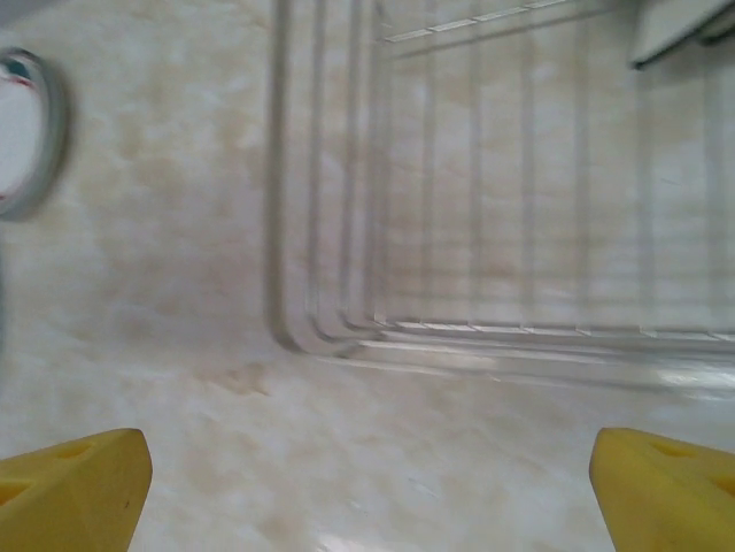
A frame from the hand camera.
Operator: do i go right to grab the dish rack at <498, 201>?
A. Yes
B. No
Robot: A
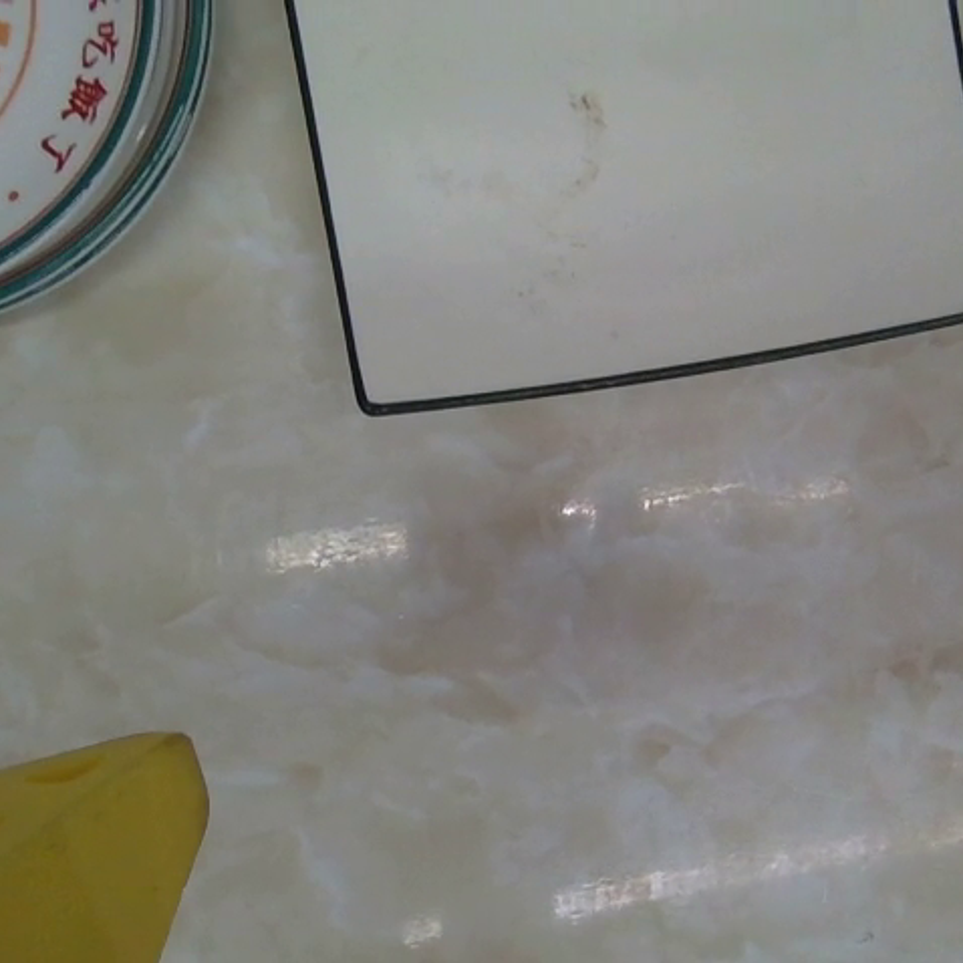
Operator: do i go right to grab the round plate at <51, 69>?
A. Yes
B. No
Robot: B
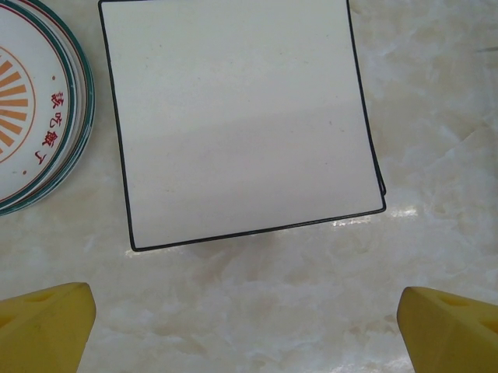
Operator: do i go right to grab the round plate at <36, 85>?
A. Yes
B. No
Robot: B
